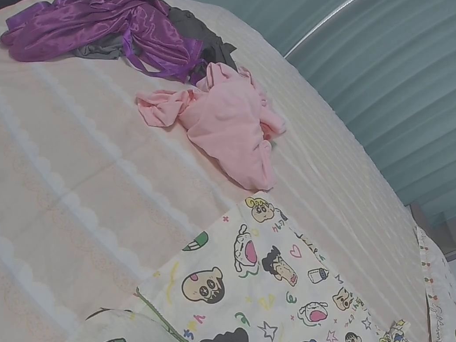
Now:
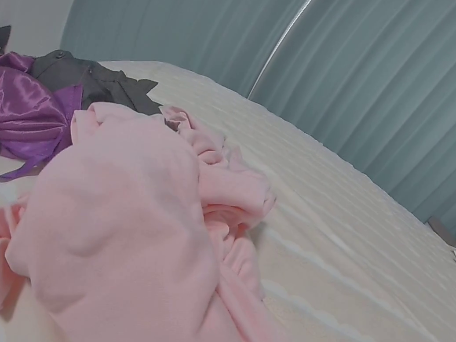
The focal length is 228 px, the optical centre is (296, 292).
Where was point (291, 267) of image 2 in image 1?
[283, 165]
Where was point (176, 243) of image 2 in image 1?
[253, 125]
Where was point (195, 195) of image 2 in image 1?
[258, 116]
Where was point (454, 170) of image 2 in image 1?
[443, 167]
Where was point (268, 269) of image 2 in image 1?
[272, 161]
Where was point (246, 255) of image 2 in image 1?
[268, 145]
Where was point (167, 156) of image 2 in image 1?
[253, 100]
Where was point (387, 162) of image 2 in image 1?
[388, 143]
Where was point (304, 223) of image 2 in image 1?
[297, 152]
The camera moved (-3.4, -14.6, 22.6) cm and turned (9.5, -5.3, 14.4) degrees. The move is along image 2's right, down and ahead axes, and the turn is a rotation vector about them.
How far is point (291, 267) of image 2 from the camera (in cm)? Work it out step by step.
In image 1: (283, 165)
Lens distortion: too large to triangulate
Estimated depth ≈ 23.2 cm
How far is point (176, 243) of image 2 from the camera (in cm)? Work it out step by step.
In image 1: (253, 125)
Lens distortion: too large to triangulate
Estimated depth ≈ 8.7 cm
